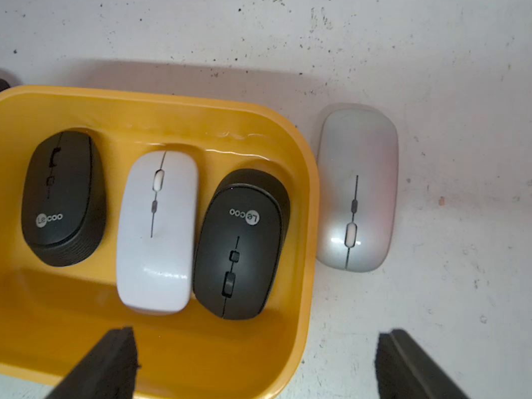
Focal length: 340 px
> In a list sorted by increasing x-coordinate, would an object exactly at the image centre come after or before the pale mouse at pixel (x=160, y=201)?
after
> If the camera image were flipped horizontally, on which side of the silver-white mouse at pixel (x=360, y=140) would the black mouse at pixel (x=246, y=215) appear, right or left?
right
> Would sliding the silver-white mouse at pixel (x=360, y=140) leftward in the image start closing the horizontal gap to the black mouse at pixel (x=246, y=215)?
yes
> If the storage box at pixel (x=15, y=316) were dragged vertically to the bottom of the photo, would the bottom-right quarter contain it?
no
